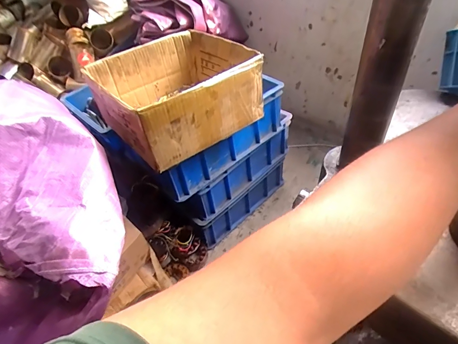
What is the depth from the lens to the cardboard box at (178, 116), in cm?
70.2
